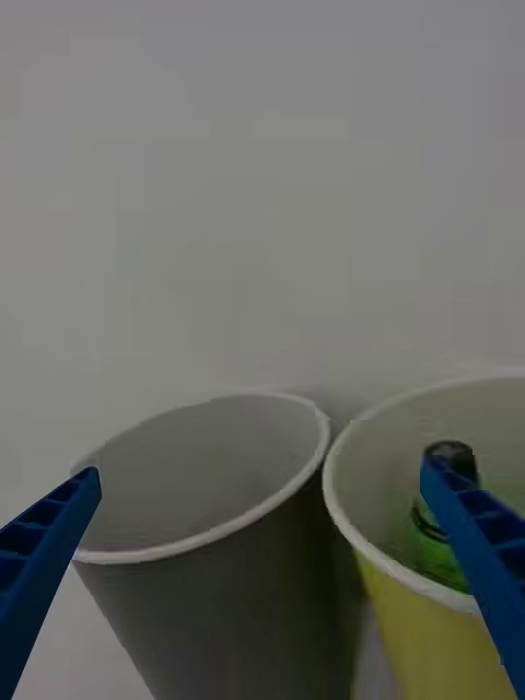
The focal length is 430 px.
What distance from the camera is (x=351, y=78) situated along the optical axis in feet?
0.92

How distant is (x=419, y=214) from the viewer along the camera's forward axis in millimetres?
286

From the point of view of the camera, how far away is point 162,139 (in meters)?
0.34

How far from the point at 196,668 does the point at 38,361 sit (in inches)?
13.20

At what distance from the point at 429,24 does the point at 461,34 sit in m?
0.02

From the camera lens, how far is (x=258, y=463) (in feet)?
1.22

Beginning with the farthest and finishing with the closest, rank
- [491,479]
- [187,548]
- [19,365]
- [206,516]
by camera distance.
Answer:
[19,365]
[206,516]
[491,479]
[187,548]

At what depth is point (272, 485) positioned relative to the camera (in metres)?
0.37

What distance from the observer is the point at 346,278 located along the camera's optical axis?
0.32m

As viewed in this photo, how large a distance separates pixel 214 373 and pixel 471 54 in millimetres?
289

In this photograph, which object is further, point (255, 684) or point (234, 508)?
point (234, 508)

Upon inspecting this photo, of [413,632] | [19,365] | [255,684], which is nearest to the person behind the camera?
[413,632]

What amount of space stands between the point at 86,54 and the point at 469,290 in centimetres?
34.0

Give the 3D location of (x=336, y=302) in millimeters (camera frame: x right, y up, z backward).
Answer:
(57, 37, -324)

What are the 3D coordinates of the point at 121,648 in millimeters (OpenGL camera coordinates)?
(-145, -309, -441)

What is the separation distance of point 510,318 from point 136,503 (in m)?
0.31

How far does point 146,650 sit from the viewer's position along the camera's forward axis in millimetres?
259

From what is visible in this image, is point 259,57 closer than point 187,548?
No

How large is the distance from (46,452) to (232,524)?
363 mm

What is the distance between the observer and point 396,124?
0.28m

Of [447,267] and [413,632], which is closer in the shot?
[413,632]

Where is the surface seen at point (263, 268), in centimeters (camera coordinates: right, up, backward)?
(0.2, 6.5, -34.1)

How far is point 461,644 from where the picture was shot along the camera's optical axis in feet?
0.52
